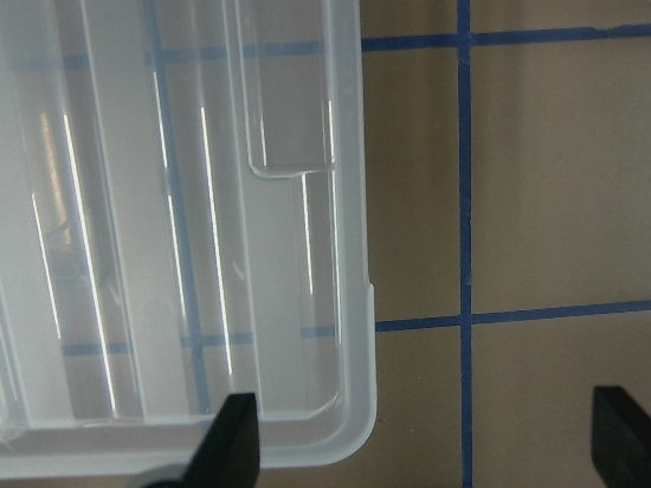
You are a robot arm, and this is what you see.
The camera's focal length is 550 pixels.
The lid @ column 182, row 192 sits 13 inches from the gripper's fingertips.
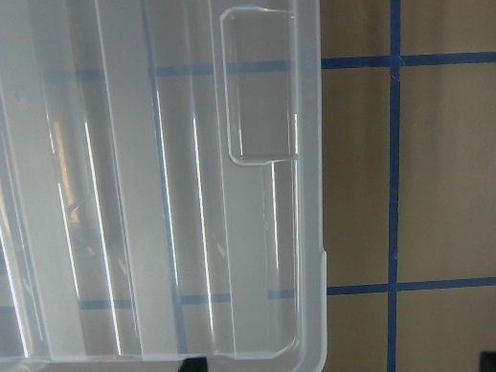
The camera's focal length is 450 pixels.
The lid @ column 160, row 107 sits 14 inches from the gripper's fingertips.
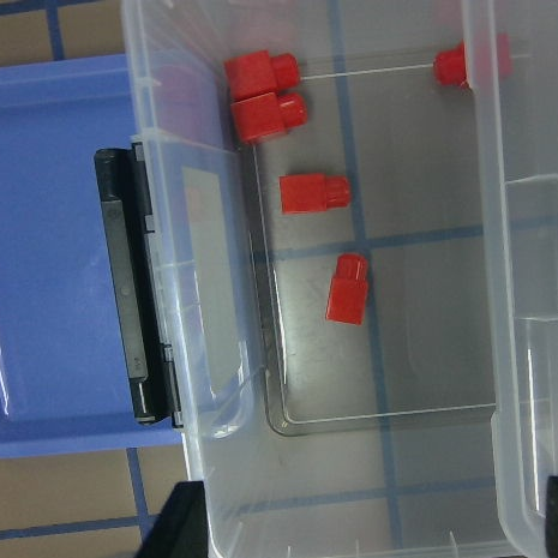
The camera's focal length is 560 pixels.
The red block @ column 348, row 291 sits 12 inches from the gripper's fingertips.
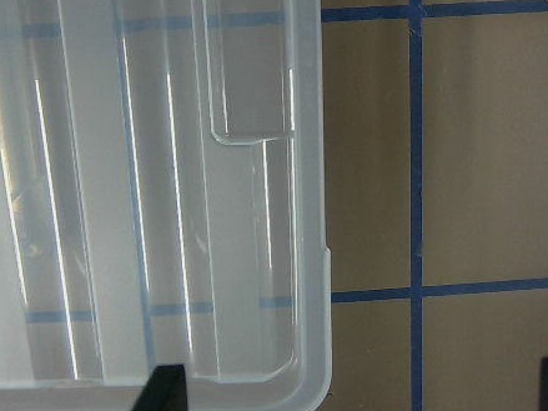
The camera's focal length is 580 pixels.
The lid @ column 119, row 126 sits 14 inches from the gripper's fingertips.
